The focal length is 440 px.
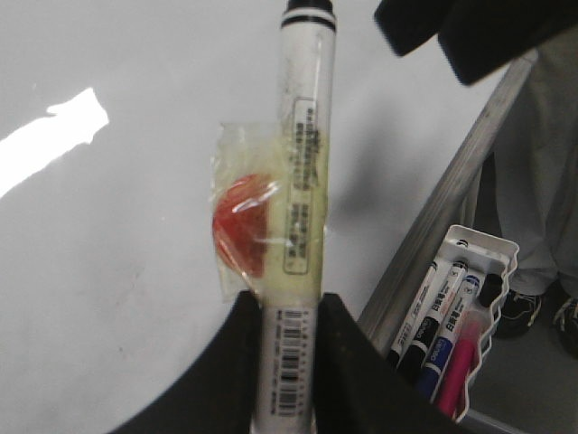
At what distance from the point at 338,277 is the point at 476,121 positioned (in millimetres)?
204

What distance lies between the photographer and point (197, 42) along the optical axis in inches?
10.04

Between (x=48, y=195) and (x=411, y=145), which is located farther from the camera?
(x=411, y=145)

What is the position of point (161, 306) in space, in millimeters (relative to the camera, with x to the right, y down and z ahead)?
(-53, 44, 185)

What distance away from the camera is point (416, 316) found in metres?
0.45

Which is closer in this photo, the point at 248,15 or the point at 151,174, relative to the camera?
the point at 151,174

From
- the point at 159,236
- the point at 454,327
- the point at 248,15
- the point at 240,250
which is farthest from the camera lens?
the point at 454,327

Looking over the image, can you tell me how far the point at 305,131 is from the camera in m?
0.10

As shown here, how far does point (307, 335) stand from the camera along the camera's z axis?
0.10m

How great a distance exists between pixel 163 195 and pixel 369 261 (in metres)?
0.12

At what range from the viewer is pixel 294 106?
0.10 metres

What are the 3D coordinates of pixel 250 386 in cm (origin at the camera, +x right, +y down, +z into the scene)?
(-0.7, 3.5, 8.5)

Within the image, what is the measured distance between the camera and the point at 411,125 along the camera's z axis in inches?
12.52

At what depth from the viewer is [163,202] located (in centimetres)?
20.4

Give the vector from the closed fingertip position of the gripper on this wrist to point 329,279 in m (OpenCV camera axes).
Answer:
(0.021, 0.009, 0.115)

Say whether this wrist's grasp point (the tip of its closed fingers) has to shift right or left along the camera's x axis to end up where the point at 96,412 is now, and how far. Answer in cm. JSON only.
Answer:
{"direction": "left", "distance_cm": 6.8}

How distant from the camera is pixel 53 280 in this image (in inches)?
6.70

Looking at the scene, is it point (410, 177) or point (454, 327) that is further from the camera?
point (454, 327)

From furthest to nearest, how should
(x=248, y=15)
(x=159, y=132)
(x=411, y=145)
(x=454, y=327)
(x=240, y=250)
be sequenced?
1. (x=454, y=327)
2. (x=411, y=145)
3. (x=248, y=15)
4. (x=159, y=132)
5. (x=240, y=250)

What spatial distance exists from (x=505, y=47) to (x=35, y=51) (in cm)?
19.5

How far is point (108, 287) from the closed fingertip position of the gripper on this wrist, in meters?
0.10

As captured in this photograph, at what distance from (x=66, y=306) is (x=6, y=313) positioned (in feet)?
0.06

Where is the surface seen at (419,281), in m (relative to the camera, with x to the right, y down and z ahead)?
(0.073, 0.047, 0.252)

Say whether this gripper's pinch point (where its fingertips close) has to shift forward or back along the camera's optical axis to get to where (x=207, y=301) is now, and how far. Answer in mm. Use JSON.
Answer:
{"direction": "forward", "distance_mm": 79}

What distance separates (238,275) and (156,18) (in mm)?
192

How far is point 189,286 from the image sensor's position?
0.19 meters
